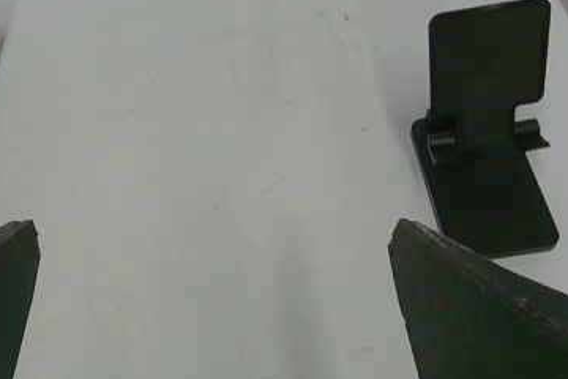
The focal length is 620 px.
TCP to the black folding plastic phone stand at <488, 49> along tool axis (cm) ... 19.6
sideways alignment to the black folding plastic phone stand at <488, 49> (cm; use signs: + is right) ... +15.9
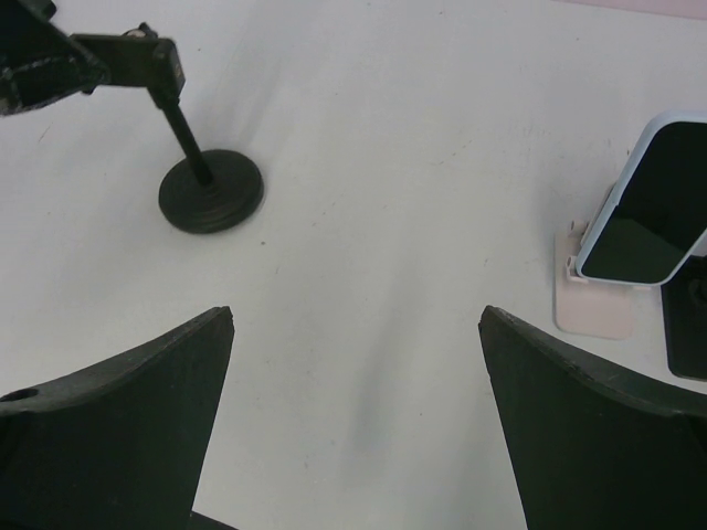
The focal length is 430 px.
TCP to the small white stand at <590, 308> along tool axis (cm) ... 14.1
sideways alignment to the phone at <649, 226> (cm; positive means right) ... +21.9
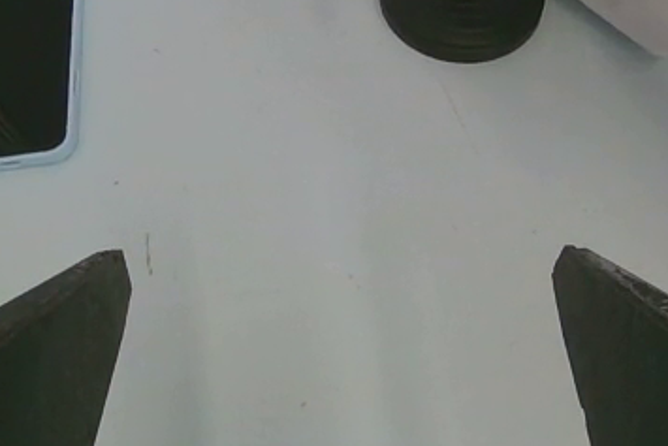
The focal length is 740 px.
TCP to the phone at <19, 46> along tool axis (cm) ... 28.8
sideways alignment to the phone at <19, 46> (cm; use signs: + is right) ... -21.3
